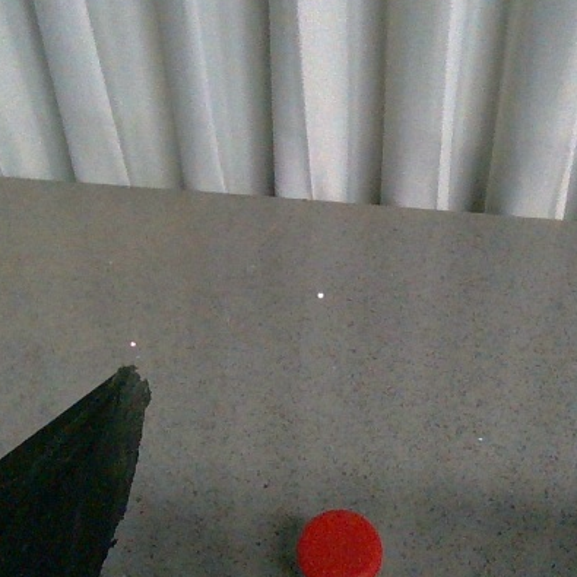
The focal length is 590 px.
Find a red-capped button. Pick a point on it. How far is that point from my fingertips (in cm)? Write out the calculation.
Where the fingertips would meet: at (373, 390), depth: about 10.2 cm
Red-capped button: at (341, 551), depth: about 25.5 cm
Forward = object depth - fingertip depth = 25.5 - 10.2 = 15.3 cm
Right of the fingertips: about -0.1 cm
Down from the fingertips: about 10.3 cm
Distance = sqrt(forward^2 + right^2 + down^2) = sqrt(15.3^2 + (-0.1)^2 + 10.3^2) = 18.4 cm
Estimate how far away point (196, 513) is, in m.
0.355
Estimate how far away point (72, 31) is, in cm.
62.4
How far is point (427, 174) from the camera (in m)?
0.675
